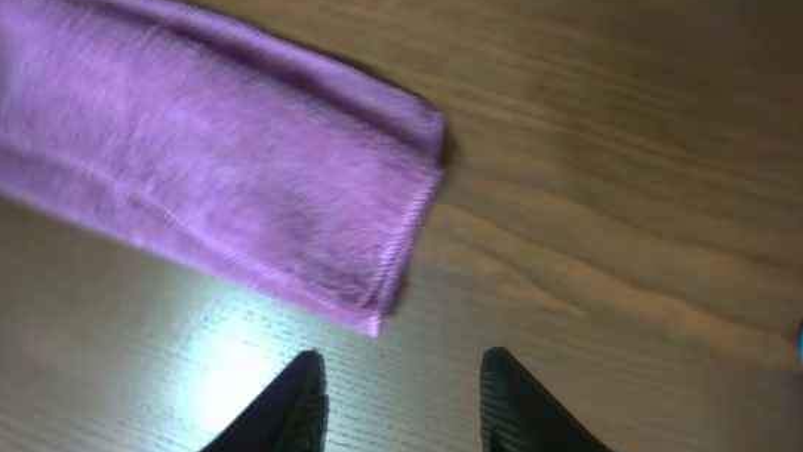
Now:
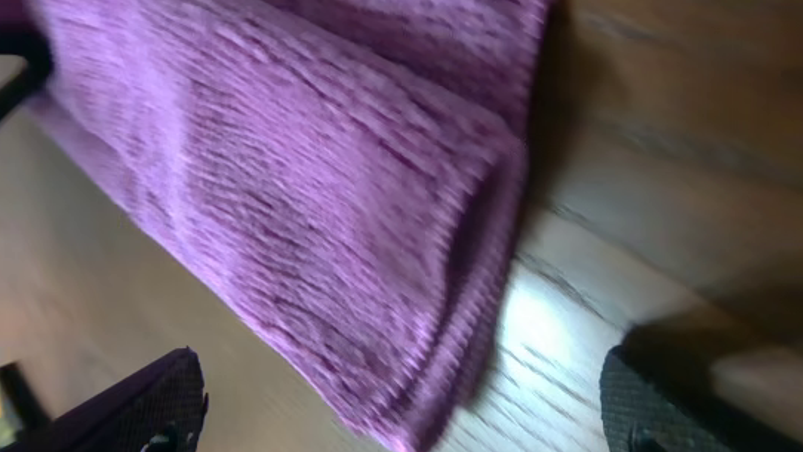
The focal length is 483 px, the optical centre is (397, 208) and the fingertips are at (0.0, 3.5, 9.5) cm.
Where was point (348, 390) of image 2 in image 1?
[345, 297]
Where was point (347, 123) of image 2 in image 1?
[372, 157]
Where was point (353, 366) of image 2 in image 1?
[347, 284]
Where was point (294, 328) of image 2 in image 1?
[305, 271]
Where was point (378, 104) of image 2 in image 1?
[391, 150]
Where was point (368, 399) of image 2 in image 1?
[357, 299]
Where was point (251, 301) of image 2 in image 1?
[273, 257]
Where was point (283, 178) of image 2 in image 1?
[310, 184]
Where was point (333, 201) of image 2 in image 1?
[344, 197]
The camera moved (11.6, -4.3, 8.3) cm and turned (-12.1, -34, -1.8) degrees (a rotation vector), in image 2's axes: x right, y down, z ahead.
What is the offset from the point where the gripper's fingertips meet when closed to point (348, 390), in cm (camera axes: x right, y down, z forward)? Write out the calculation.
Same point in image 1: (345, 297)
Lens distortion: small
Corrected for the turn = (345, 297) rotated by (12.1, 34, 1.8) degrees = (650, 198)
Parallax in x = 650 − 348 = 302 px
Pixels from centre = 650 − 397 = 253 px
Depth = (focal length × move right − pixels from centre × move ahead) / parallax = (483 × 11.6 − 253 × 8.3) / 302 = (5602.8 − 2099.9) / 302 = 3502.9 / 302 = 11.6 cm
Right of the camera = (x − centre x) × depth / focal length = (348 − 397) × 11.6 / 483 = -1.2 cm
Down from the camera = (y − centre y) × depth / focal length = (390 − 208) × 11.6 / 483 = 4.4 cm
From the fingertips = (right, down, depth) − fingertips = (-1.2, 4.4, 11.6) − (0.0, 3.5, 9.5) = (-1.2, 0.9, 2.1) cm
Would closing now pinch that exact spot? no
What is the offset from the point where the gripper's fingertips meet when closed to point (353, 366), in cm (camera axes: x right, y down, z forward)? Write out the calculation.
Same point in image 1: (347, 284)
Lens distortion: small
Corrected for the turn = (347, 284) rotated by (12.1, 34, 1.8) degrees = (654, 184)
Parallax in x = 654 − 353 = 301 px
Pixels from centre = 654 − 397 = 257 px
Depth = (focal length × move right − pixels from centre × move ahead) / parallax = (483 × 11.6 − 257 × 8.3) / 301 = (5602.8 − 2133.1) / 301 = 3469.7 / 301 = 11.5 cm
Right of the camera = (x − centre x) × depth / focal length = (353 − 397) × 11.5 / 483 = -1.0 cm
Down from the camera = (y − centre y) × depth / focal length = (366 − 208) × 11.5 / 483 = 3.8 cm
From the fingertips = (right, down, depth) − fingertips = (-1.0, 3.8, 11.5) − (0.0, 3.5, 9.5) = (-1.0, 0.3, 2.0) cm
Would closing now pinch that exact spot? no
